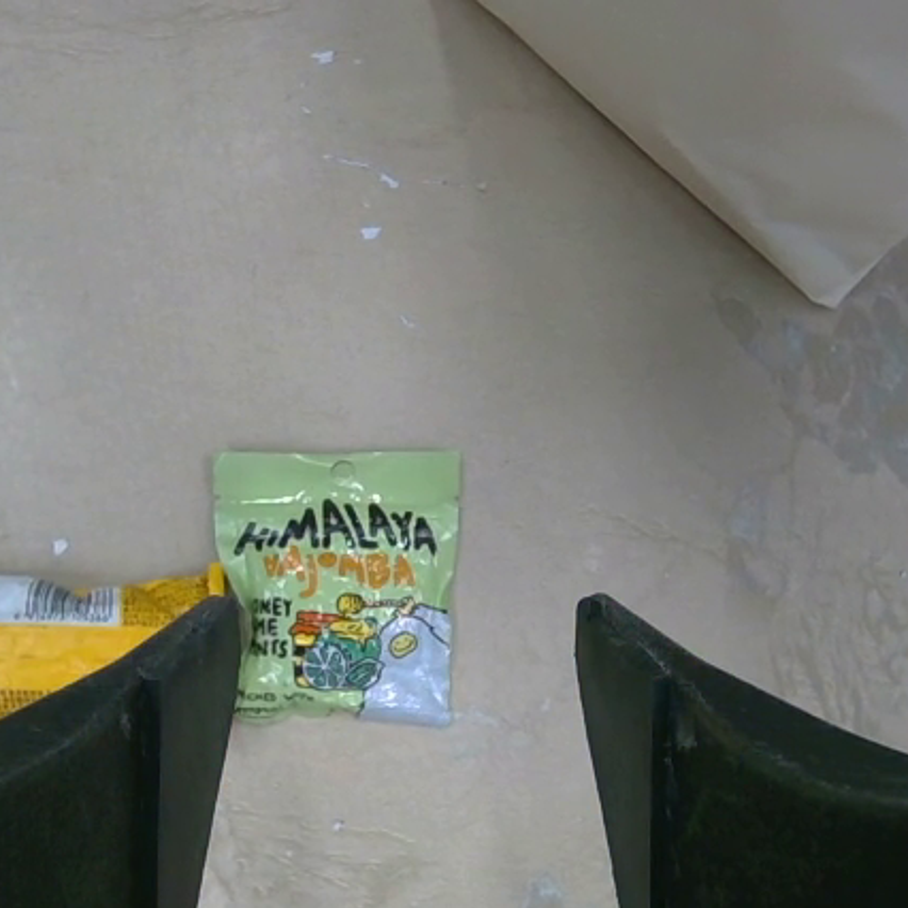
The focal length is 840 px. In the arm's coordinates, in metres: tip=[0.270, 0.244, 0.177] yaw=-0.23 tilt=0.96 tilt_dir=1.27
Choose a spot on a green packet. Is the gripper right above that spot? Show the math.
Green packet: at (335, 542)
Where the gripper would land: (364, 593)
Offset right in the picture ~ -0.010 m
Offset up in the picture ~ 0.018 m
Picture right, in the arm's axes = (cos(yaw), sin(yaw)) = (cos(-0.23), sin(-0.23)) = (0.974, -0.228)
Picture up, in the arm's axes = (-sin(yaw), cos(yaw)) = (0.228, 0.974)
Move = offset right * picture right + offset up * picture up = -0.010 * (0.974, -0.228) + 0.018 * (0.228, 0.974) = (-0.006, 0.020) m
Target = tip + move = (0.270, 0.244) + (-0.006, 0.020) = (0.264, 0.264) m
Length of the move = sqrt((-0.006)**2 + 0.020**2) = 0.021 m
Lined up (within 0.02 m)? 0.021 >= 0.02, so no
